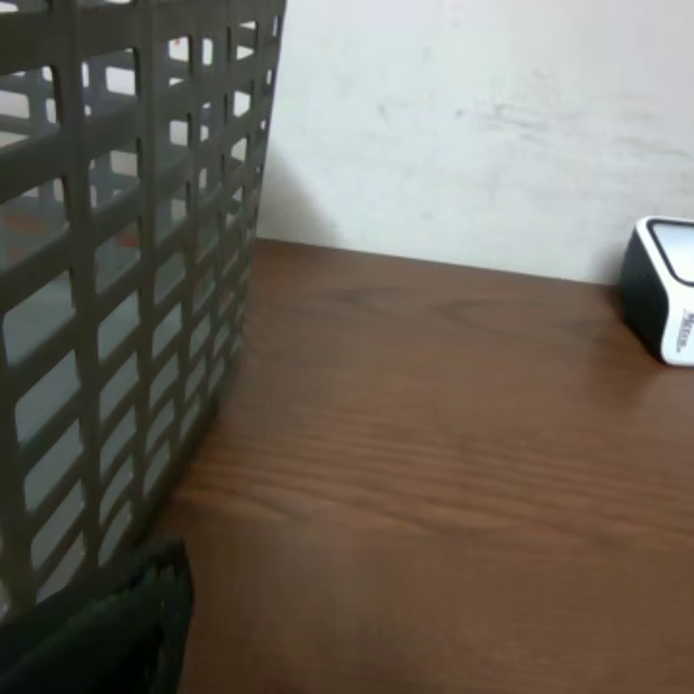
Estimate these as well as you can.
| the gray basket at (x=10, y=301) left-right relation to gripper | left |
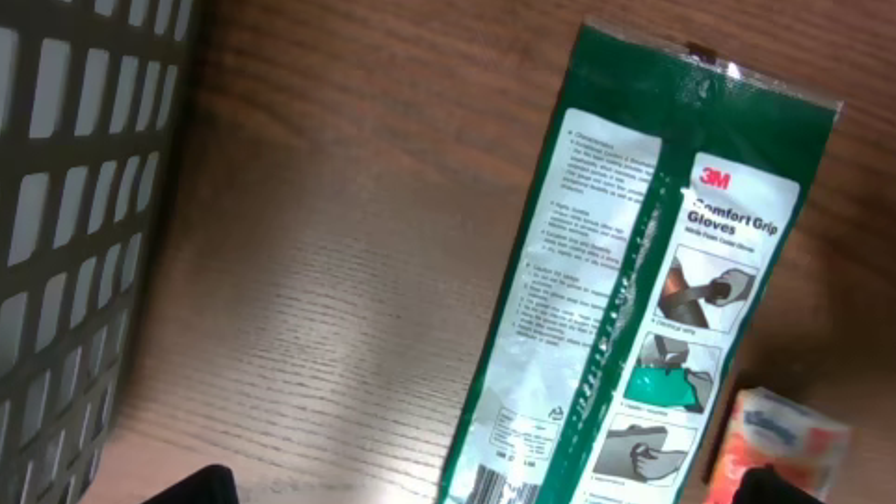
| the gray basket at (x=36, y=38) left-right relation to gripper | left |
